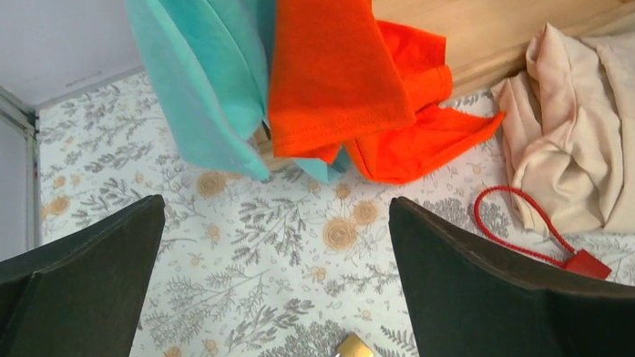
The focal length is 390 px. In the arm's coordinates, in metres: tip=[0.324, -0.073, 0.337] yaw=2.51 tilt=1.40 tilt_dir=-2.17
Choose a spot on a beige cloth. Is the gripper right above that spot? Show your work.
Beige cloth: at (582, 104)
Spot straight below the gripper: (329, 317)
Offset right in the picture ~ 0.284 m
Offset up in the picture ~ 0.191 m
Picture right, in the arm's axes = (cos(yaw), sin(yaw)) = (cos(2.51), sin(2.51)) = (-0.807, 0.590)
Picture up, in the arm's axes = (-sin(yaw), cos(yaw)) = (-0.590, -0.807)
Move = offset right * picture right + offset up * picture up = 0.284 * (-0.807, 0.590) + 0.191 * (-0.590, -0.807) = (-0.342, 0.013) m
Target = tip + move = (0.324, -0.073) + (-0.342, 0.013) = (-0.018, -0.060) m
Length of the move = sqrt((-0.342)**2 + 0.013**2) = 0.342 m
Lined up (within 0.02 m)? 0.342 >= 0.02, so no
